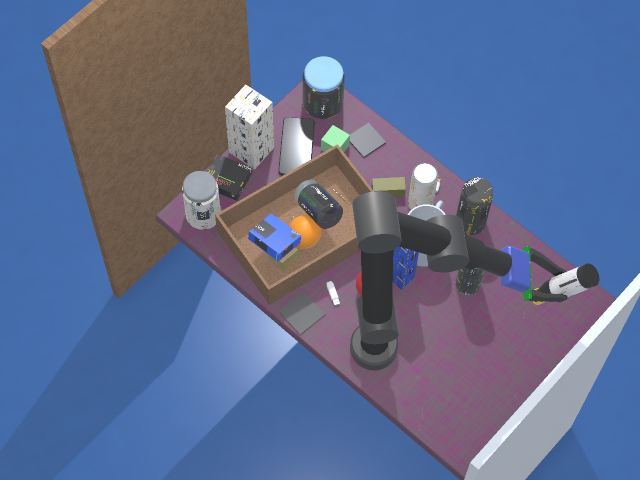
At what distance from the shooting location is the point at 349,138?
303.1 centimetres

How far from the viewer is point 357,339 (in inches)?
111.16

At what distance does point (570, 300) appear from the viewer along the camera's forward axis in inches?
114.36

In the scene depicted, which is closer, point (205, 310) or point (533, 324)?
point (533, 324)

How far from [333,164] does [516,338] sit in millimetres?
536

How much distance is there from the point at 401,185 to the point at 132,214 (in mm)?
783

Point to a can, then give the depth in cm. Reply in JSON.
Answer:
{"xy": [423, 185], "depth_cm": 287.0}

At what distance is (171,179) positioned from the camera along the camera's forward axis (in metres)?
3.497

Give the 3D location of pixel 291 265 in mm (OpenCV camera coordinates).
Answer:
(-58, 52, 2929)

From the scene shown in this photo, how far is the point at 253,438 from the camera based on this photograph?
3.555 meters

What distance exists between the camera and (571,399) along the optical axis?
10.266 ft

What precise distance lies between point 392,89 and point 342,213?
1.194 m

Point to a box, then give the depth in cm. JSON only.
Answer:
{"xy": [250, 126], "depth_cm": 287.4}

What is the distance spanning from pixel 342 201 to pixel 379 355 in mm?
367

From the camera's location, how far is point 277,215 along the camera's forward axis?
2979 millimetres

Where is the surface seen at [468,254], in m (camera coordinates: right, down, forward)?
(0.261, 0.025, 2.508)

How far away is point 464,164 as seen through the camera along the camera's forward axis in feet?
12.822

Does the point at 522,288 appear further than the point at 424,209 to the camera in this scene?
No

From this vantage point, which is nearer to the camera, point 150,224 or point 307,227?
point 307,227
